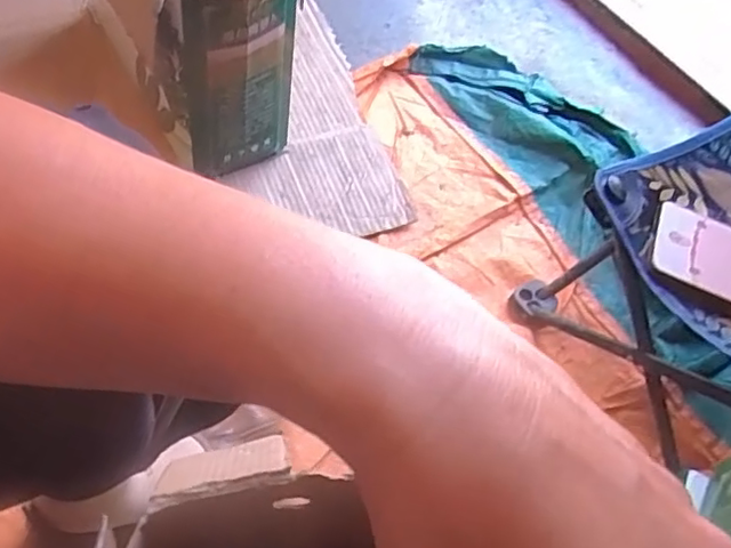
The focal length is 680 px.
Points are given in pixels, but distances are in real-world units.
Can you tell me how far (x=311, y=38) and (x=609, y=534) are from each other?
898 mm

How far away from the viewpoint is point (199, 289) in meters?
0.143

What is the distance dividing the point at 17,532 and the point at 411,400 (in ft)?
1.909

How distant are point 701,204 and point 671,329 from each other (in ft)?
0.594

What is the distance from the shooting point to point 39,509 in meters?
0.517

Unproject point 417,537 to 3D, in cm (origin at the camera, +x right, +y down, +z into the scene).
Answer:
(1.0, 5.5, 14.4)

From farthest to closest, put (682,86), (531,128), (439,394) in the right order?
(682,86)
(531,128)
(439,394)

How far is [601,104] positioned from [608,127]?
69 mm

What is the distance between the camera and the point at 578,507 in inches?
5.53

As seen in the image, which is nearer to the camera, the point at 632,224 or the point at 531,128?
the point at 632,224

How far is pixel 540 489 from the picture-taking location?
138 mm

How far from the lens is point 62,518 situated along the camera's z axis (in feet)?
1.676

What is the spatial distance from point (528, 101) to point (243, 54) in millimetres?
451

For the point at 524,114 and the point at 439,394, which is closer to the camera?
the point at 439,394

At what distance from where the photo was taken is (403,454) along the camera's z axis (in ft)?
0.447

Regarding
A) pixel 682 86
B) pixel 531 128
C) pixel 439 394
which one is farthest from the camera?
pixel 682 86

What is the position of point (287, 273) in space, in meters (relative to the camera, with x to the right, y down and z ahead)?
(-0.017, 0.000, 0.143)

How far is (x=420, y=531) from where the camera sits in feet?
0.468

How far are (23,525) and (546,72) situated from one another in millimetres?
896

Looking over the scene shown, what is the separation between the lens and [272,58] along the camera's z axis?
27.05 inches

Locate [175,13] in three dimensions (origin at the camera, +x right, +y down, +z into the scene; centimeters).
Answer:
(-16.8, -23.0, 57.8)

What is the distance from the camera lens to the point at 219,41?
2.053ft

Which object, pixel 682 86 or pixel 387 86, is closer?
pixel 387 86
